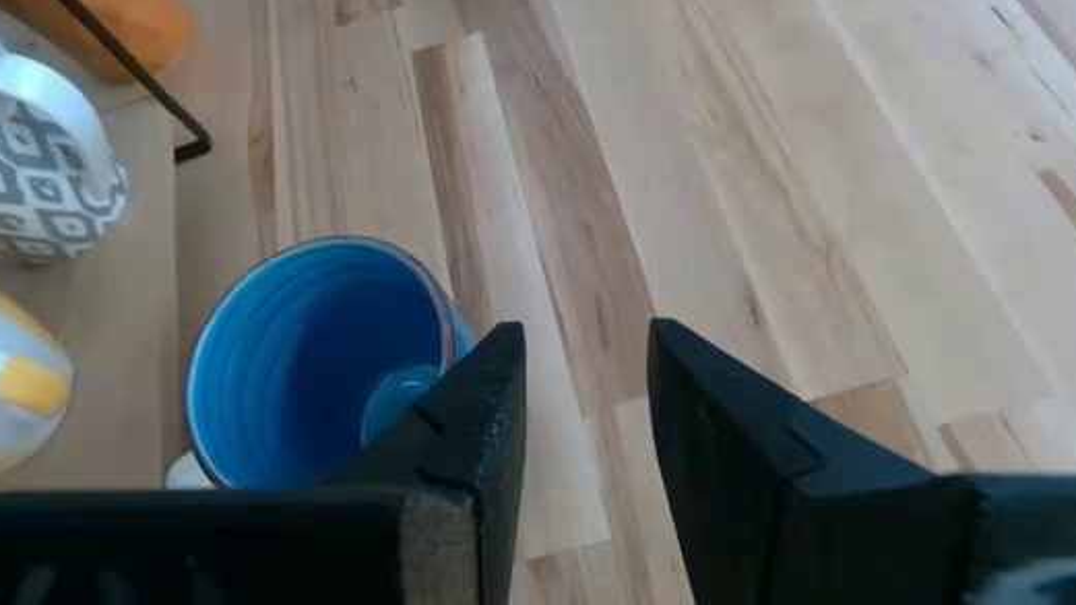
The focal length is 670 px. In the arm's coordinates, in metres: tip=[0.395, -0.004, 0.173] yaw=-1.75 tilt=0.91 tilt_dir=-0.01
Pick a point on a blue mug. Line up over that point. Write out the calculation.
Blue mug: pixel (317, 368)
Where the gripper would land: (646, 509)
Gap right in the picture ≈ -0.121 m
Gap up in the picture ≈ 0.047 m
Picture right, in the arm's axes = (cos(yaw), sin(yaw)) = (cos(-1.75), sin(-1.75)) = (-0.178, -0.984)
Picture up, in the arm's axes = (-sin(yaw), cos(yaw)) = (0.984, -0.178)
Move = gap right × picture right + gap up × picture up = -0.121 × (-0.178, -0.984) + 0.047 × (0.984, -0.178) = (0.068, 0.111) m
Goal = tip + move = (0.395, -0.004) + (0.068, 0.111) = (0.463, 0.107) m
Length of the move = √(0.068² + 0.111²) = 0.130 m
Lined up already (within 0.02 m)? 0.130 ≥ 0.02, so no
